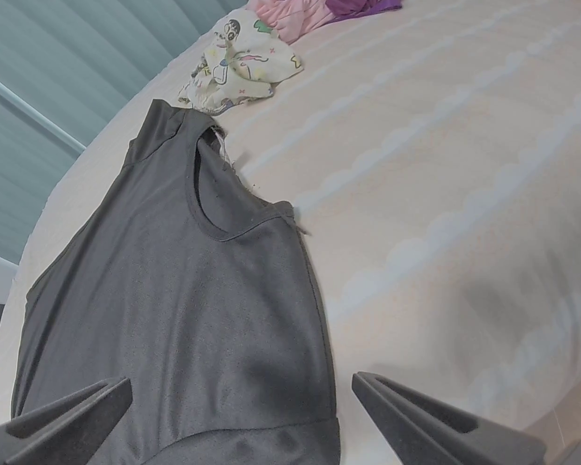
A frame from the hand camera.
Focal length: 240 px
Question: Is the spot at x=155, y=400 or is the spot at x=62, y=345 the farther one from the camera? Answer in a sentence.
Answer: Ranking the spot at x=155, y=400 and the spot at x=62, y=345 by depth, the farther comes out as the spot at x=62, y=345.

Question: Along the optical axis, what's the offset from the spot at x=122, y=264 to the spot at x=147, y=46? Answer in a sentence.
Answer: Along the optical axis, the spot at x=147, y=46 is offset behind the spot at x=122, y=264 by 83.3 centimeters.

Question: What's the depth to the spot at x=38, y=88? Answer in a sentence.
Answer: Looking through the camera, the spot at x=38, y=88 is about 84.1 centimeters away.

